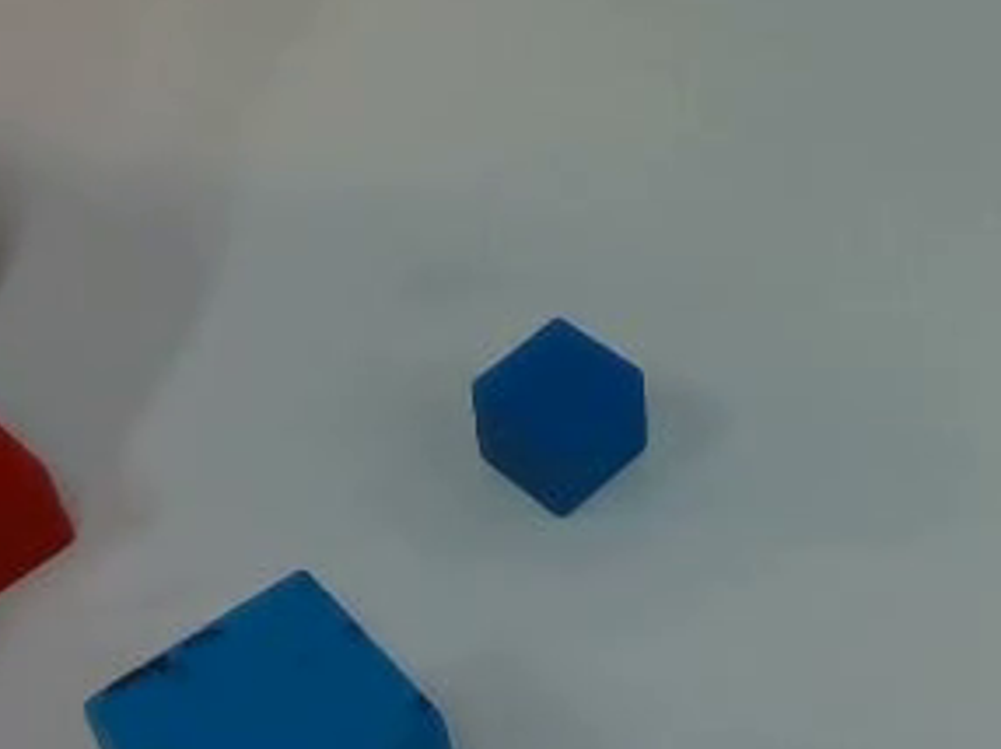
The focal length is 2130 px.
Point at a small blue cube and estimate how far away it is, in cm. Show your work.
Location: (558, 407)
Endpoints: (501, 473), (617, 357)
Apparent span = √((617 − 501)² + (473 − 357)²) = 164 px
Physical span ≈ 4.0 cm
Depth = focal length × physical span ÷ apparent span = 2130 × 4.0 ÷ 164 = 52.0 cm
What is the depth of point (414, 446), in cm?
51.1
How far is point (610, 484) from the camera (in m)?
0.504
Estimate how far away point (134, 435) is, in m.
0.512
